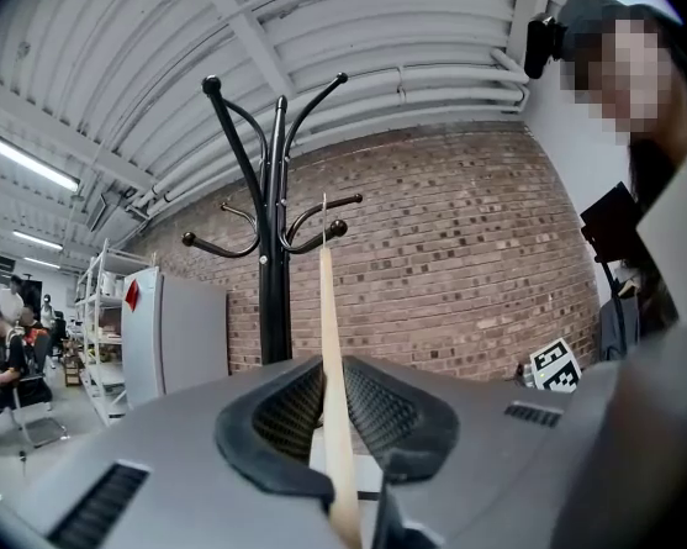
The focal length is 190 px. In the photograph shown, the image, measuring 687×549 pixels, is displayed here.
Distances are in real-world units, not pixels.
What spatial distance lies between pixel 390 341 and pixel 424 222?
2.401 ft

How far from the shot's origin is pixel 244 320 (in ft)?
3.982

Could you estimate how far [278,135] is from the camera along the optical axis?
31.4cm

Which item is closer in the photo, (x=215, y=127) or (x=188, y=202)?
(x=215, y=127)

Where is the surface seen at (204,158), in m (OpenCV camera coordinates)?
(-1.176, -0.990, 1.184)

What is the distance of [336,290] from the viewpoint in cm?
111.4

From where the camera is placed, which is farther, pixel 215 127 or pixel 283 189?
pixel 215 127

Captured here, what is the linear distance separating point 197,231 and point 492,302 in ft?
8.213

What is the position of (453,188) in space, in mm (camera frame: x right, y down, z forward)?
(730, -565, 1072)

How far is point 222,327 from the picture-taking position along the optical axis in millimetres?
1134

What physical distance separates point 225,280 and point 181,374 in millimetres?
780

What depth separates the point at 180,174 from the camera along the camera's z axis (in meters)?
1.244

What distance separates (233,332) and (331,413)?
4.666 feet

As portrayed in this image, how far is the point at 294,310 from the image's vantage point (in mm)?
1148

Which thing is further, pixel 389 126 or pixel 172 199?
pixel 172 199

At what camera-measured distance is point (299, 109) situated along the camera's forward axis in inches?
38.62

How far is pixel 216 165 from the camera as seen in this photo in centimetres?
129.0

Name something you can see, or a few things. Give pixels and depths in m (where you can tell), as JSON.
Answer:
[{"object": "hanger", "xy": [327, 325]}, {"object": "rack", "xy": [267, 264], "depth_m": 0.272}]
